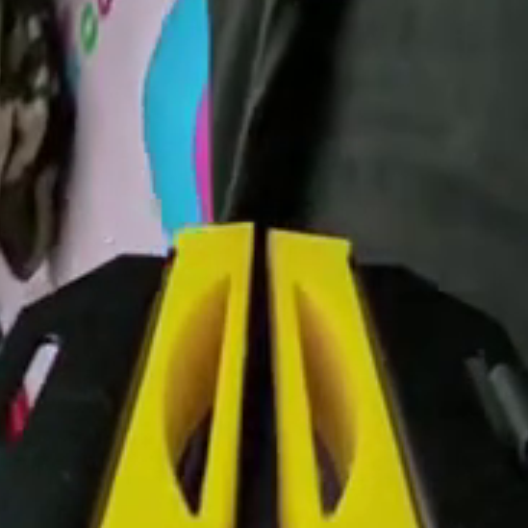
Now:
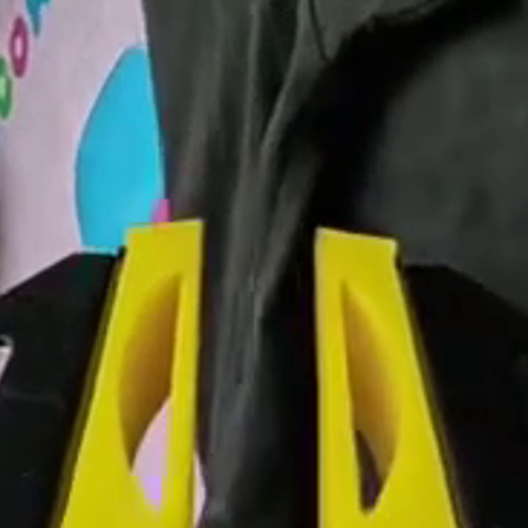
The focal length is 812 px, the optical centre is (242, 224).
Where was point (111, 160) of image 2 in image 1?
[171, 70]
